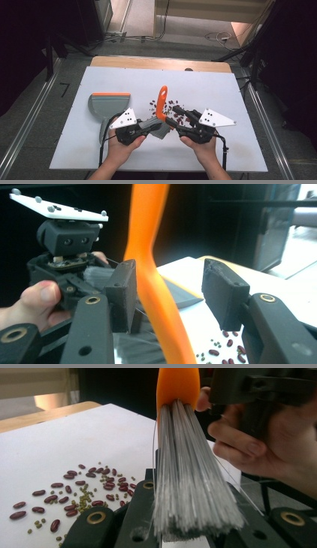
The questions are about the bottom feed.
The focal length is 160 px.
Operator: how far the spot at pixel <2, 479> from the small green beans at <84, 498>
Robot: ~0.132 meters
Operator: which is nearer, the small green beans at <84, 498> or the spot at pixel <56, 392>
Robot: the small green beans at <84, 498>
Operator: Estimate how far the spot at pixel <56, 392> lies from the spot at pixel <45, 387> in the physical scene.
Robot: ~0.098 meters
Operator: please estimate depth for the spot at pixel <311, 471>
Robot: ~0.173 meters
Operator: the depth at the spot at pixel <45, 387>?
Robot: ~1.417 meters
